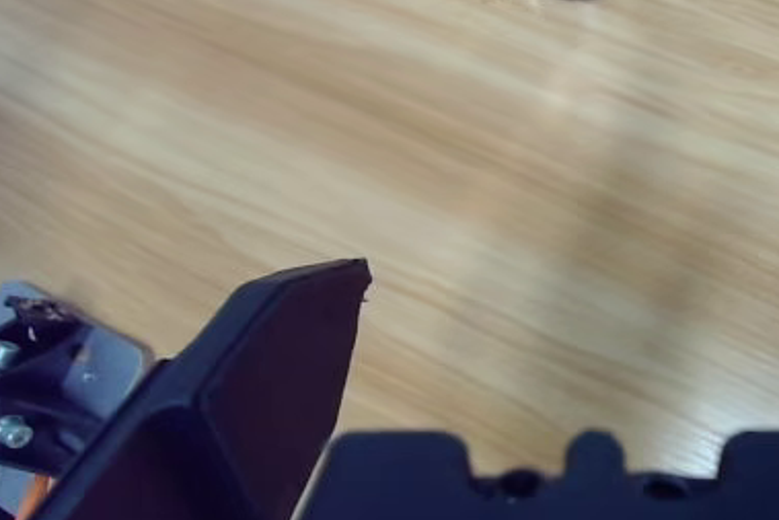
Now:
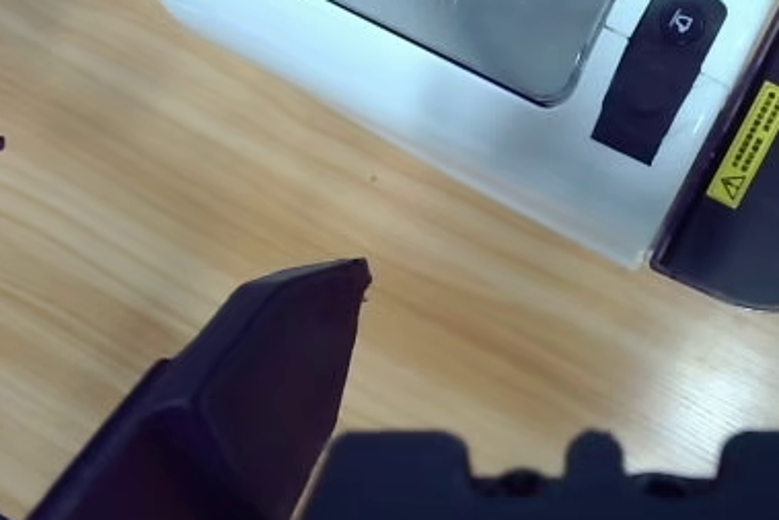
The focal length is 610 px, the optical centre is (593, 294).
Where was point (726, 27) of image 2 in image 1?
out of view
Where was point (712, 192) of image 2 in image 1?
out of view
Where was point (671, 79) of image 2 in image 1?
out of view
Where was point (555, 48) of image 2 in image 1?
out of view
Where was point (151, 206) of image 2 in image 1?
out of view
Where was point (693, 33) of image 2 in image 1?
out of view
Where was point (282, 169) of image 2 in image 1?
out of view
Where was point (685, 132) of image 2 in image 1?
out of view
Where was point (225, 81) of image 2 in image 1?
out of view
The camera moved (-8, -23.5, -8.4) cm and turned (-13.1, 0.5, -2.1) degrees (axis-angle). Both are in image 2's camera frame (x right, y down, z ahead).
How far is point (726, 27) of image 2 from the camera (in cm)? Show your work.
Match in image 1: out of view, so can't triangulate
Depth ≈ 16.7 cm
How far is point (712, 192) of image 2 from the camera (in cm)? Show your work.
Match in image 1: out of view, so can't triangulate
Depth ≈ 22.1 cm
